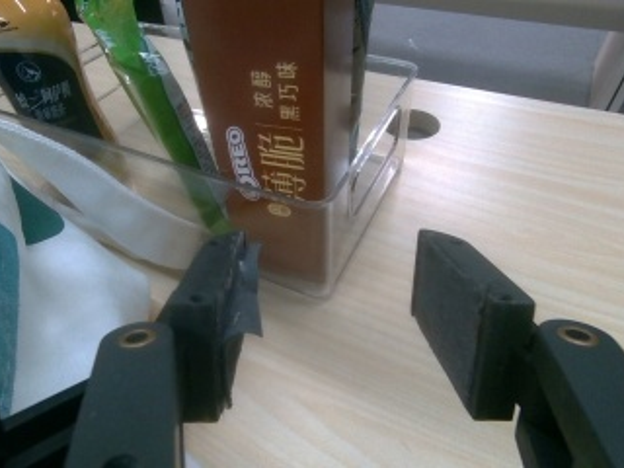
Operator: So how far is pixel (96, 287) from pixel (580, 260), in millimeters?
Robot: 281
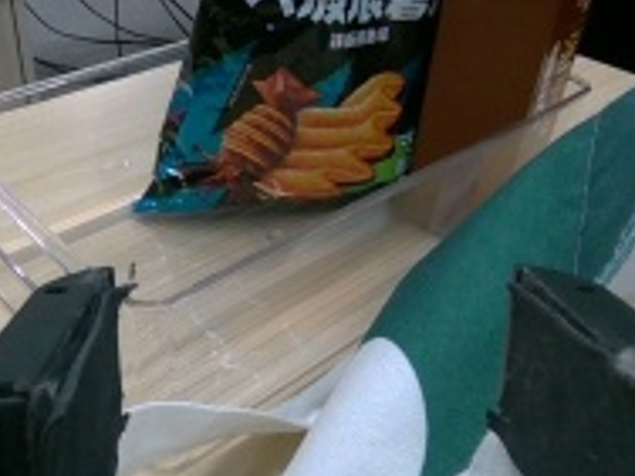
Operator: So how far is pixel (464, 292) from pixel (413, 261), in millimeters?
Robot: 193
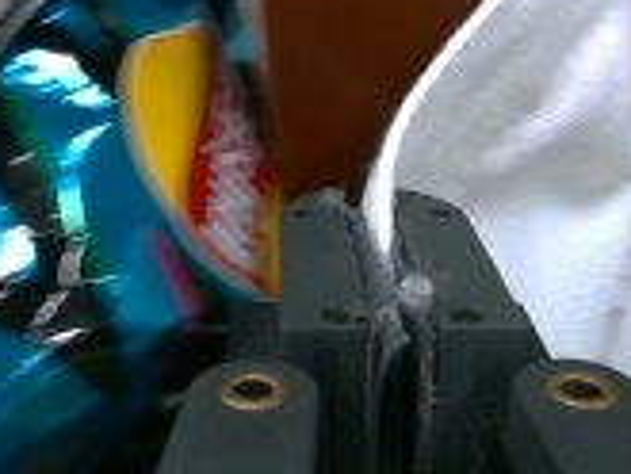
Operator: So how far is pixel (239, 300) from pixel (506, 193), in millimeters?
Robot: 51
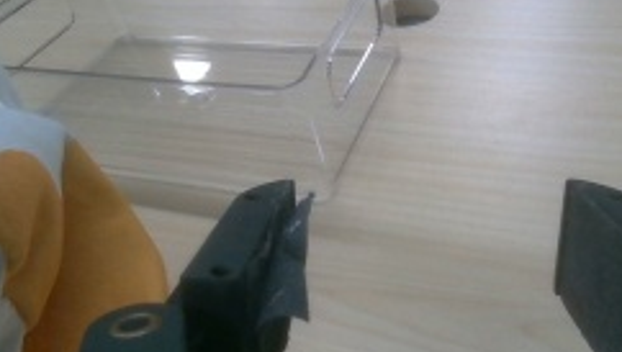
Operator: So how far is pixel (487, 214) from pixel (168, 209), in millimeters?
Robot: 181
